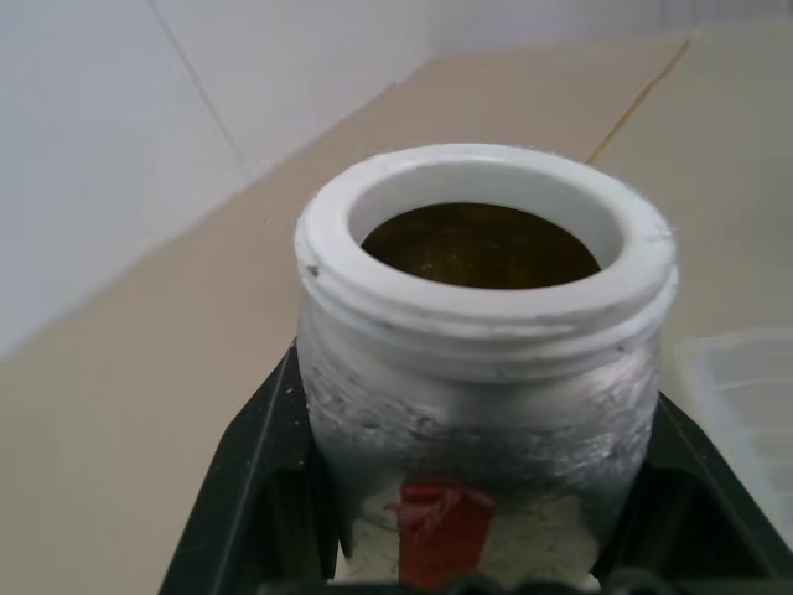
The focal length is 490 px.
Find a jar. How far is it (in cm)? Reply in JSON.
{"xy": [511, 393], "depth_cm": 5.1}
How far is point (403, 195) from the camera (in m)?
0.064
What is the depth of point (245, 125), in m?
0.560
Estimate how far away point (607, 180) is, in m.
0.062
